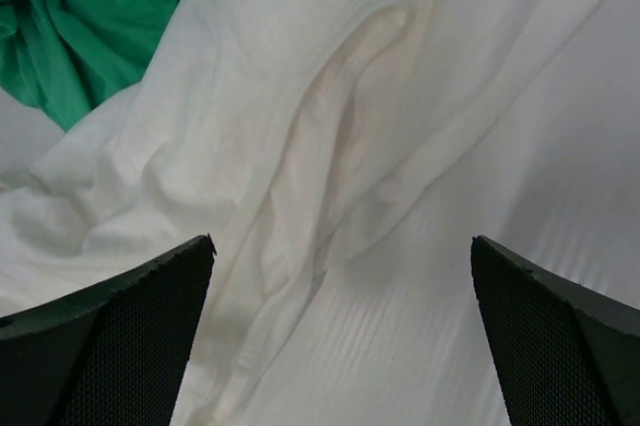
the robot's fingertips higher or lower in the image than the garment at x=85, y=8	lower
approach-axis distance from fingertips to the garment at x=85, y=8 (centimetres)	20
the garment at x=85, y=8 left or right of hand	left
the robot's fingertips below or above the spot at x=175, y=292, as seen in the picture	above
